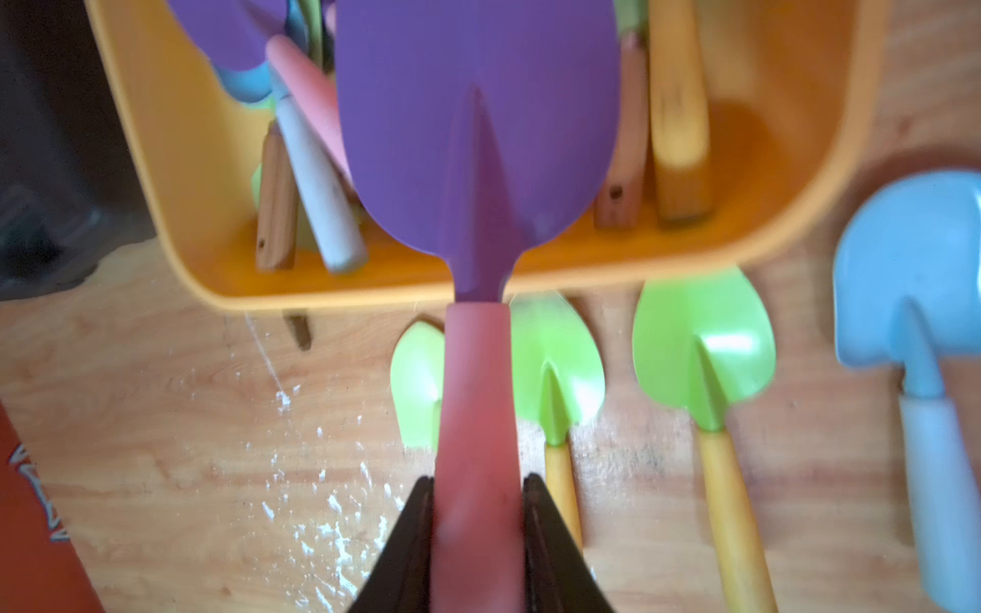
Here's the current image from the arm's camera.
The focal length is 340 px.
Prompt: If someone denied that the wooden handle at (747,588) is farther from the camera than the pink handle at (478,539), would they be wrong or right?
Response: wrong

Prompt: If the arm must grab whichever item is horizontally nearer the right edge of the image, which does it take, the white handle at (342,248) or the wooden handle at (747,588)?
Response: the wooden handle

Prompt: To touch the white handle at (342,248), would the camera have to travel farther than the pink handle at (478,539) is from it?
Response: yes

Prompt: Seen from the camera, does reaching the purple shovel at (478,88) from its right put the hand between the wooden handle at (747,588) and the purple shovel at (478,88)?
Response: yes

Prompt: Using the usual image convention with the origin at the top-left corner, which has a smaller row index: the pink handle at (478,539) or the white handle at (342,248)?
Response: the white handle

